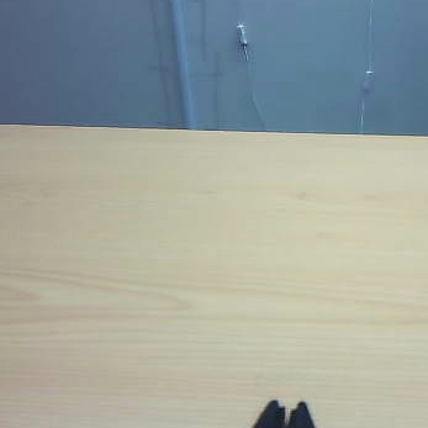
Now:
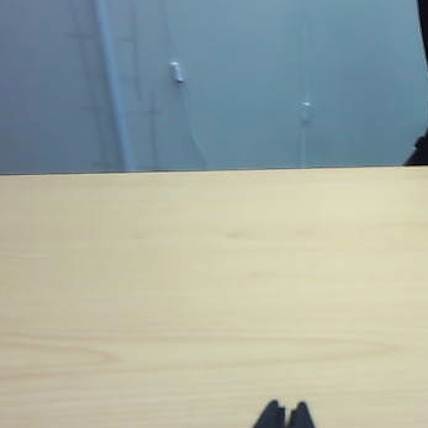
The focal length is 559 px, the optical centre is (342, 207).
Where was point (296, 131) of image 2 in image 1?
[357, 99]
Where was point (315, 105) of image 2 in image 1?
[377, 74]
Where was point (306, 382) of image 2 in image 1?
[374, 344]
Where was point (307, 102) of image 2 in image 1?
[370, 71]
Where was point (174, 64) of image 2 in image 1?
[240, 27]
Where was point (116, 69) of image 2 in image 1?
[184, 30]
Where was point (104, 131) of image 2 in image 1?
[169, 91]
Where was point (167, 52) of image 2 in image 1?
[234, 15]
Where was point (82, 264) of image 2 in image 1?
[155, 214]
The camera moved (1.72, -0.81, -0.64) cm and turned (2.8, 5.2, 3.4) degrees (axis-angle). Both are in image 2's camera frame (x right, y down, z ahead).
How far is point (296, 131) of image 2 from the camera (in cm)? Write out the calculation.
In image 1: (357, 99)
Lens distortion: small
With the camera's turn undone = (357, 99) rotated by (-2.8, -5.2, -3.4) degrees = (301, 128)
Shift in x = 301 − 296 = 5 px, too small to triangulate
Depth ≈ 208.5 cm
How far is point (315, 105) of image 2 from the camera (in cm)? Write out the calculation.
In image 1: (377, 74)
Lens distortion: small
With the camera's turn undone = (377, 74) rotated by (-2.8, -5.2, -3.4) degrees = (319, 102)
Shift in x = 319 − 315 = 4 px, too small to triangulate
Depth ≈ 205.2 cm
